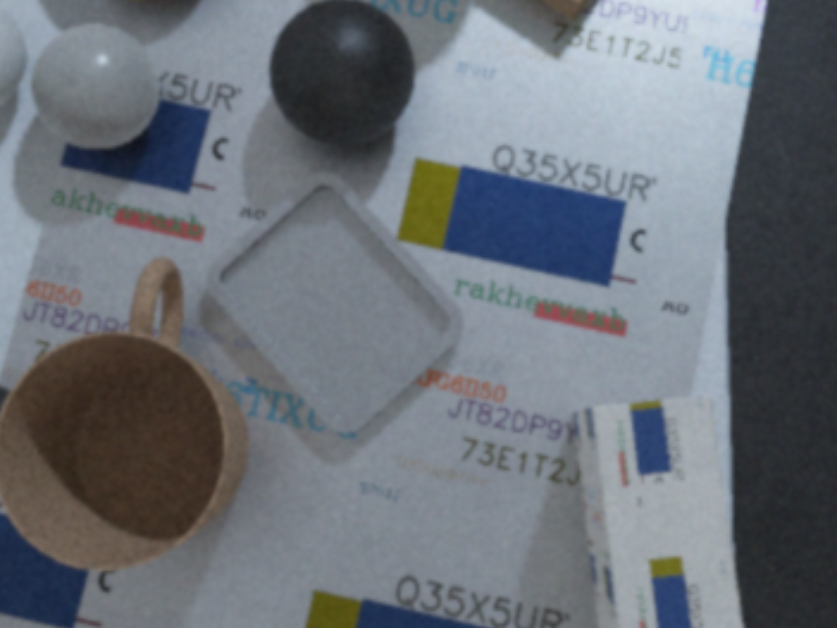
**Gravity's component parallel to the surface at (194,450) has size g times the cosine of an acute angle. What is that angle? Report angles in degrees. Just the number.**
90

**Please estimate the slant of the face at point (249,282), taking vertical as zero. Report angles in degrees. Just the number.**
90

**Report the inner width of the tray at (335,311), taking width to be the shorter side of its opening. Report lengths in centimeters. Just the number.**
6.8

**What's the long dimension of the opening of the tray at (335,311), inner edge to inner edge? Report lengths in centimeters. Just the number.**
9.0

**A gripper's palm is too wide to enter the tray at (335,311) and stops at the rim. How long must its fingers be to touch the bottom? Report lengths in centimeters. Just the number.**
1.0

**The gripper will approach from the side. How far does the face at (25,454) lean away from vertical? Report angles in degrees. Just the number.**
4

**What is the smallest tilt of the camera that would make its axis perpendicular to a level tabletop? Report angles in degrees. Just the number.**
6

